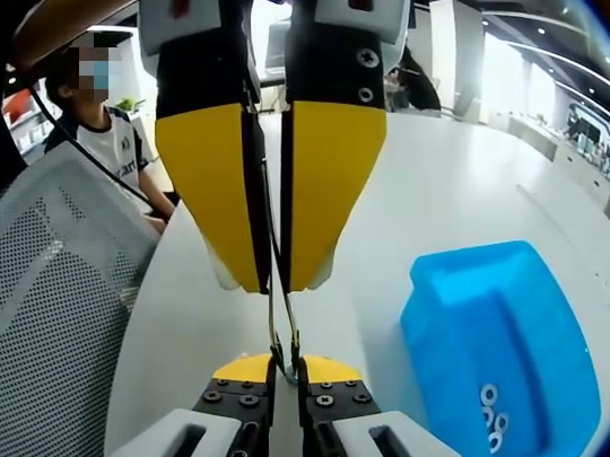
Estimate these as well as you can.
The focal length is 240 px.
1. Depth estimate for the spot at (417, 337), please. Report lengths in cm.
11.7
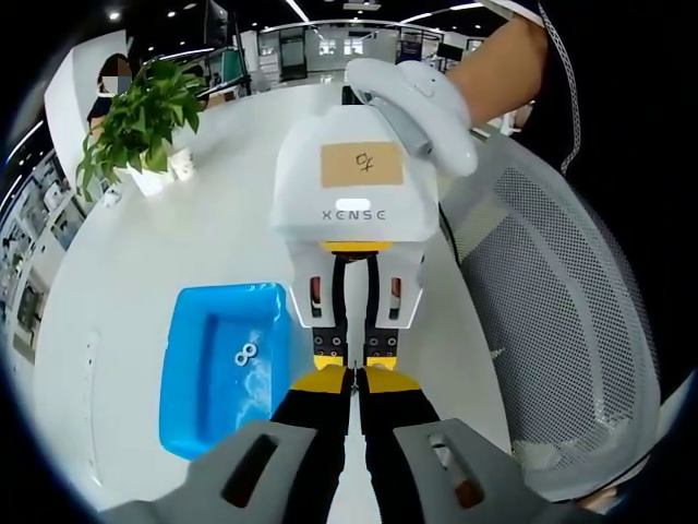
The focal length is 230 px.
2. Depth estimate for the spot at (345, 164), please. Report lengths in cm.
6.8
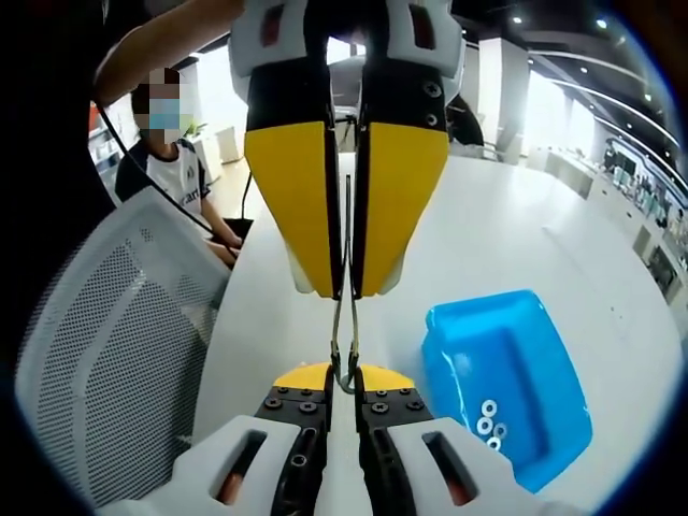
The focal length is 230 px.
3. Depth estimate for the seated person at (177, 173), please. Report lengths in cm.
54.0
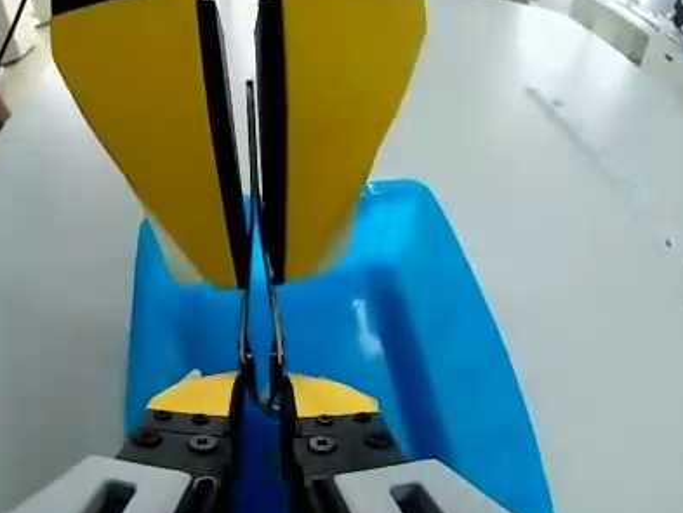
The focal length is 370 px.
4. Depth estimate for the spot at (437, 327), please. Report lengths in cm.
15.0
